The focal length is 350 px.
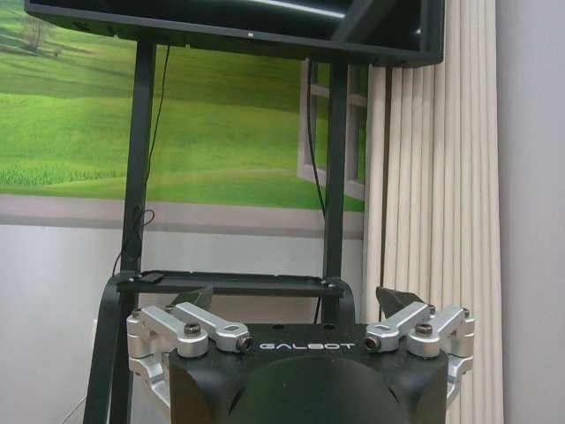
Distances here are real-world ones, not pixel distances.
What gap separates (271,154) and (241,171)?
10.3cm

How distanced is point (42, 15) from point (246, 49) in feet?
1.46

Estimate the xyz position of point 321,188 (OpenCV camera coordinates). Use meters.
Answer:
(0.128, -0.079, 1.024)

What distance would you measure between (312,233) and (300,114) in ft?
1.18

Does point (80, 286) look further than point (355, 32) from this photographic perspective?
Yes

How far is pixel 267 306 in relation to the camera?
100.4cm

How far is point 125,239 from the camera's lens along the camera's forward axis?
83.9cm

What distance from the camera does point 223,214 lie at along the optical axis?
1006 mm

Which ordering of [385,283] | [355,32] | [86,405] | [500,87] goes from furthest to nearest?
[500,87]
[385,283]
[355,32]
[86,405]

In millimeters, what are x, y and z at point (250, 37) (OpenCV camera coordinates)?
(-65, -411, 793)

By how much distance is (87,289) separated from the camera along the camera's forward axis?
0.97m

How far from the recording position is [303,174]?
1029mm

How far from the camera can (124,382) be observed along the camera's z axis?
0.83 metres

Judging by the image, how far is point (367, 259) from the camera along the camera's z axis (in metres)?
0.93

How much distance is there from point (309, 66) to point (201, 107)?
347 mm

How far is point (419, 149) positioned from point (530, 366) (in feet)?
2.03

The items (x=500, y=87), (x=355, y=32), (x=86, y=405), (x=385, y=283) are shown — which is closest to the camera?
(x=86, y=405)

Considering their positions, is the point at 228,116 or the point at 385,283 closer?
the point at 385,283

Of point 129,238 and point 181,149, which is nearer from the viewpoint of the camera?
point 129,238

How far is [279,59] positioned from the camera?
1039 millimetres

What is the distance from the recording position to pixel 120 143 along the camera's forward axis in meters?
0.99

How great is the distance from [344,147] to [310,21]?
1.045 feet

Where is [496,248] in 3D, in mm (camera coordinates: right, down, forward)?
(601, 91, 945)
